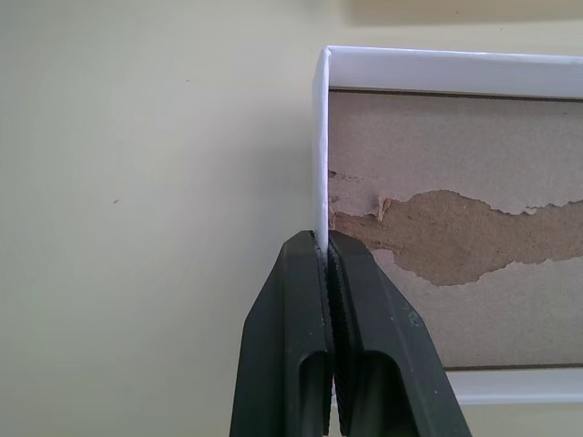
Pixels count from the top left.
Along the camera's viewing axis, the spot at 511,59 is 10 cm out.
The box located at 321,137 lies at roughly 9 cm from the camera.
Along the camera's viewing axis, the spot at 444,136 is 11 cm out.
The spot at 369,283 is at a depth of 7 cm.
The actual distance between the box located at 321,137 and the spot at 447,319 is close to 7 cm.
